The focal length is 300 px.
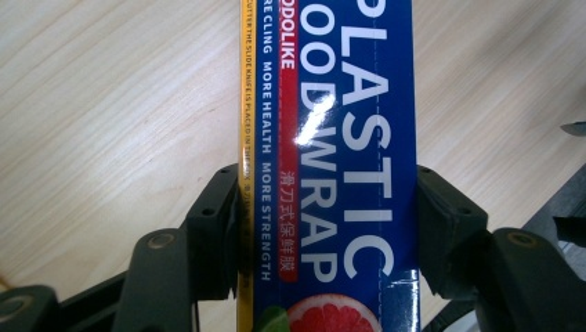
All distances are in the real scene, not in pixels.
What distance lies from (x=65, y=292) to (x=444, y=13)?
0.360 m

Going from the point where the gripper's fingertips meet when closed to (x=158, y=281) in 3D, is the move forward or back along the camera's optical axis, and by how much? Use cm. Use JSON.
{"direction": "back", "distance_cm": 5.9}

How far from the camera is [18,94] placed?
0.639ft

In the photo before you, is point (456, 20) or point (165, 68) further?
point (456, 20)

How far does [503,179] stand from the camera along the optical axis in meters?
0.272

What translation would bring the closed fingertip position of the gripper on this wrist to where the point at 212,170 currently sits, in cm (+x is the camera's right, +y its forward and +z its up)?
(-7.0, 10.9, 0.4)

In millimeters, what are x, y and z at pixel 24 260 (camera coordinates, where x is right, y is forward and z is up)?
(-185, 205, -65)

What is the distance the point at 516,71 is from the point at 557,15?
0.201ft

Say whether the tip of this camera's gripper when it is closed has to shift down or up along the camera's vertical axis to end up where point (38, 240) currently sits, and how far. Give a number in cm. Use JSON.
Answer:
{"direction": "down", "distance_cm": 4.3}

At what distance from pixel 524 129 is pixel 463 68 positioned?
84 mm

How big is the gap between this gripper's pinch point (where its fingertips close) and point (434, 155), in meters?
0.182

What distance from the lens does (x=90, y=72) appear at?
0.201 meters

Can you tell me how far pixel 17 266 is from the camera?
20.4 centimetres

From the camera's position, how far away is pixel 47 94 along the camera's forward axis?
19.8 centimetres

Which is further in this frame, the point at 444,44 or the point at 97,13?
the point at 444,44

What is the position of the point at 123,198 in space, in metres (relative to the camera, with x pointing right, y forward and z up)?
(-0.121, 0.213, -0.023)

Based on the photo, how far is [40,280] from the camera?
208 millimetres

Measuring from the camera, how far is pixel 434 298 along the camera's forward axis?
27.1cm

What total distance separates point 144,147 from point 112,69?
0.183 feet

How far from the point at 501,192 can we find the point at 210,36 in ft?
0.923

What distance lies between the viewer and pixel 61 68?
198mm

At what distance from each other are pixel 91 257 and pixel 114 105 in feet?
0.359

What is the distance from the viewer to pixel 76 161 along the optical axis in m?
0.205

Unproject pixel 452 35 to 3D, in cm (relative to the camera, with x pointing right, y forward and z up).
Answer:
(13.3, 24.8, 10.9)
